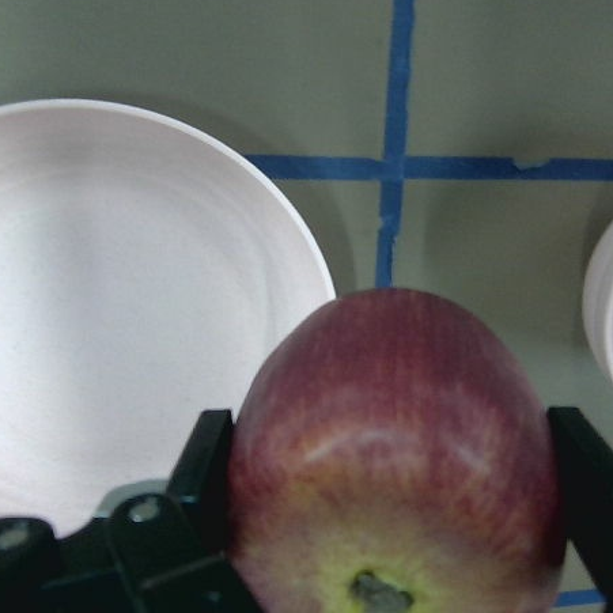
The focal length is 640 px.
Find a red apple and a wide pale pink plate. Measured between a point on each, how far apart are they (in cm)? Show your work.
Red apple: pixel (393, 487), depth ≈ 11.6 cm
Wide pale pink plate: pixel (103, 272), depth ≈ 26.8 cm
Gap across the image ≈ 11.8 cm
Depth gap = 26.8 - 11.6 = 15.2 cm
Distance = √(gap across the image² + depth gap²) = √(11.8² + 15.2²) = 19.2 cm
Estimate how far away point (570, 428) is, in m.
0.137
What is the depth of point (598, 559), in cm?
12.1
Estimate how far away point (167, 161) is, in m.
0.251
